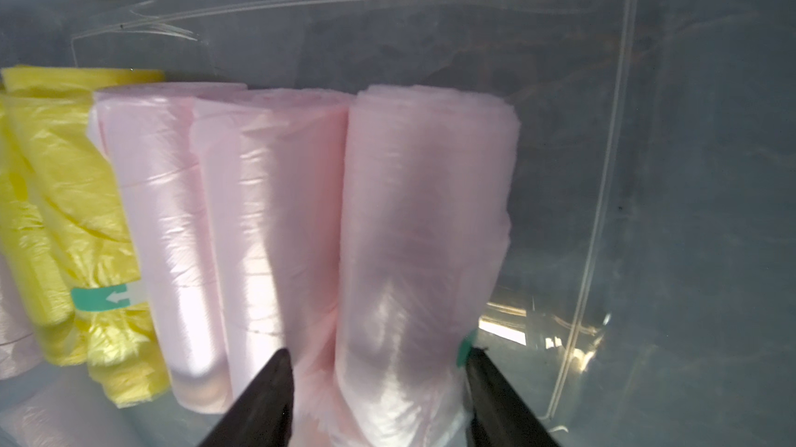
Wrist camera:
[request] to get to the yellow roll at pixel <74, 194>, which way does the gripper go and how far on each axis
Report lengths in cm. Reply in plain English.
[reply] About 10.5 centimetres to the left, 3.9 centimetres up and 3.3 centimetres forward.
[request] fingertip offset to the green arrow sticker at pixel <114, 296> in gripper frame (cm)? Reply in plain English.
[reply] 10.0 centimetres to the left, 0.1 centimetres up and 2.7 centimetres forward to reach the green arrow sticker at pixel <114, 296>.
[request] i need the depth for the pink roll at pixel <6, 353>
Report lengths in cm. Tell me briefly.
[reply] Approximately 20.1 centimetres.
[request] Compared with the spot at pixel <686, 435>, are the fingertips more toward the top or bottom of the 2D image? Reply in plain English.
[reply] The fingertips are nearer the top of the 2D image than the spot at pixel <686, 435>.
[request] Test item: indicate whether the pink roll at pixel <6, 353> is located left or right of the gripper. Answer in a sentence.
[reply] For the pink roll at pixel <6, 353>, it's left.
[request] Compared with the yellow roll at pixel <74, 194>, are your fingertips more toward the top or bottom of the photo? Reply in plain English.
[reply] The fingertips are nearer the bottom of the photo than the yellow roll at pixel <74, 194>.
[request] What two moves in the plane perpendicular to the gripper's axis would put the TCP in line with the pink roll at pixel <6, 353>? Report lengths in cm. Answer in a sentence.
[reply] The in-plane displacement from the gripper axis to the pink roll at pixel <6, 353> amounts to 23.8 centimetres to the left and 8.8 centimetres down.
